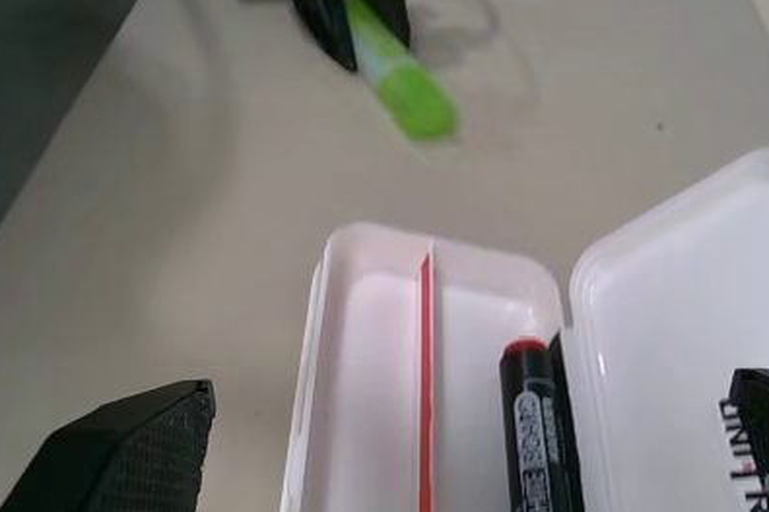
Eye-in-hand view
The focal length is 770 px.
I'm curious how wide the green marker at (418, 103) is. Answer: roughly 2 cm
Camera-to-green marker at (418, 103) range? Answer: roughly 34 cm
